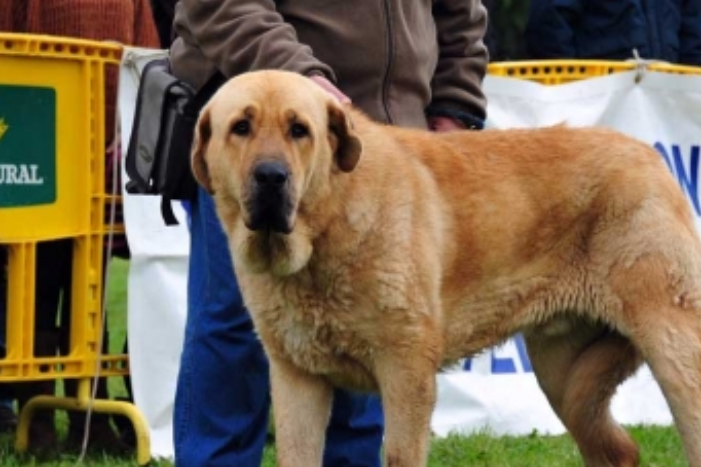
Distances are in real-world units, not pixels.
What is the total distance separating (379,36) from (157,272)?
4.59 m

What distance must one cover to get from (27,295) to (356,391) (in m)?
4.73

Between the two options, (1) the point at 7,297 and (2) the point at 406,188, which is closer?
(2) the point at 406,188

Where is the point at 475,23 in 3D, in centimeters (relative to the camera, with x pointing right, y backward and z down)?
(40, -1225, -67)

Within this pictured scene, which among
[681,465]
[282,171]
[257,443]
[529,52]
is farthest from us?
[529,52]

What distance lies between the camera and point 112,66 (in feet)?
51.5

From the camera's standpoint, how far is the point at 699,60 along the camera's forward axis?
20.5 meters

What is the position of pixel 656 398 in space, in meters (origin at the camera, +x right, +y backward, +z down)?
(1.40, -17.52, 0.75)

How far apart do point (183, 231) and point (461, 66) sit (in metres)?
3.90

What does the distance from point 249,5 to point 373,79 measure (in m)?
0.80

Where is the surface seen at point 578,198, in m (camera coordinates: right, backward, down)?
(0.66, -11.03, -0.10)

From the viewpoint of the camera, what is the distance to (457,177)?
10.9 metres

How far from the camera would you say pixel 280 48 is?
10.5 metres

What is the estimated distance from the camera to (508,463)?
48.2ft

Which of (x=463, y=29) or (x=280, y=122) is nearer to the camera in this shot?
(x=280, y=122)

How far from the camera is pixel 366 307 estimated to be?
33.9 ft

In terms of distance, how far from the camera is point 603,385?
11.4 meters

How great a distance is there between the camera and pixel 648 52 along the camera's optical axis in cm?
1955

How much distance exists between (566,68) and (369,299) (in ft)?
26.1

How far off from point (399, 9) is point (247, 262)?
1.29 meters

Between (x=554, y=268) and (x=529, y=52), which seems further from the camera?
(x=529, y=52)

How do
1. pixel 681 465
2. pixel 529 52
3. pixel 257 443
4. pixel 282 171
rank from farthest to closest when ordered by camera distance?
pixel 529 52
pixel 681 465
pixel 257 443
pixel 282 171

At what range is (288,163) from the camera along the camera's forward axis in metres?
9.88
